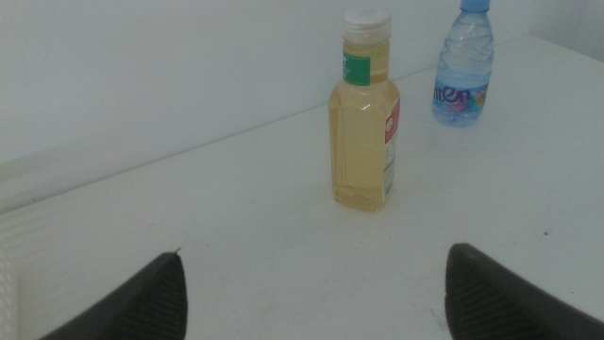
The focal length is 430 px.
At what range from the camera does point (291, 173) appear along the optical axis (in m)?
0.54

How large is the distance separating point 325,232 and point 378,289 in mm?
87

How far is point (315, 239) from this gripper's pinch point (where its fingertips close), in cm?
33.1

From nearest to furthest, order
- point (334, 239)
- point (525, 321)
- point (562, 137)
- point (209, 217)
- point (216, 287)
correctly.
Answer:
point (525, 321)
point (216, 287)
point (334, 239)
point (209, 217)
point (562, 137)

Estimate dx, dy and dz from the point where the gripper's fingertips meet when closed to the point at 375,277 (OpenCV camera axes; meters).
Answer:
(0.065, 0.070, 0.285)

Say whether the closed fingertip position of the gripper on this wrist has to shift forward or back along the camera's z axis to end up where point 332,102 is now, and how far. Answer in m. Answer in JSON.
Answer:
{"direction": "forward", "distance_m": 0.277}

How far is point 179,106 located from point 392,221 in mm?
301

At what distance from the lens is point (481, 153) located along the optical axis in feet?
1.73

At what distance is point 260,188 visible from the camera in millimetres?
520

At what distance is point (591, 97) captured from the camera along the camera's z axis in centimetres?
59.1

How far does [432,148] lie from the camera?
54.4 centimetres

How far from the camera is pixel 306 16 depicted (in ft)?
1.83

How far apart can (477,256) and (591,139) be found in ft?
1.71

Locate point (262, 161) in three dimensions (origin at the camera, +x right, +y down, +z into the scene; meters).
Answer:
(-0.051, -0.011, 0.559)

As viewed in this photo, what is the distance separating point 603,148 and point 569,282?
215 mm

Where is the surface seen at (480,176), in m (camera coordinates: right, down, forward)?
(0.207, 0.007, 0.495)

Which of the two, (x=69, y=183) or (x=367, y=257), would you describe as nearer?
(x=367, y=257)

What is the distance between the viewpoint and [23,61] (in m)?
0.44

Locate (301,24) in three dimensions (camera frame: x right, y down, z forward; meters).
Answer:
(0.000, -0.191, 0.559)

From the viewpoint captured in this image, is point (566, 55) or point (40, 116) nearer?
point (40, 116)

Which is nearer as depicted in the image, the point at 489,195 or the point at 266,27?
the point at 489,195

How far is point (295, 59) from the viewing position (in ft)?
1.92

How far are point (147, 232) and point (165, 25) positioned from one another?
9.15 inches

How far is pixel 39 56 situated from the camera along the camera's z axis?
1.447ft

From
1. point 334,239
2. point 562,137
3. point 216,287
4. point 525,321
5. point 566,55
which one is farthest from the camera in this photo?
point 566,55

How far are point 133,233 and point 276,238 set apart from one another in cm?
16.2

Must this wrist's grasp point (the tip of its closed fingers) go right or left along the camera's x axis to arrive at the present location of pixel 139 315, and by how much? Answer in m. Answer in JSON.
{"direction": "left", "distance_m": 0.038}
